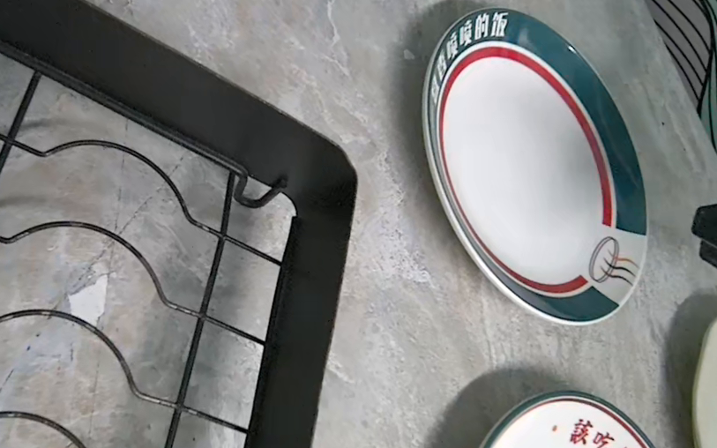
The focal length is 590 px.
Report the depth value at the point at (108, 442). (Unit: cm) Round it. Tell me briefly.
The z-distance from the camera to the point at (108, 442) is 22 centimetres.
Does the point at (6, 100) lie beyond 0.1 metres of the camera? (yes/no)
yes
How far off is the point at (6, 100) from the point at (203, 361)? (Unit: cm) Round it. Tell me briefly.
The point at (6, 100) lies at a distance from the point at (203, 361) of about 13 centimetres.
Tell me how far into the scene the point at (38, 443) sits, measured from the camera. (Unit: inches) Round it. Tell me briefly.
The point at (38, 443) has a depth from the camera of 8 inches.
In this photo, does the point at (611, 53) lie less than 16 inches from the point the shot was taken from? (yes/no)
no
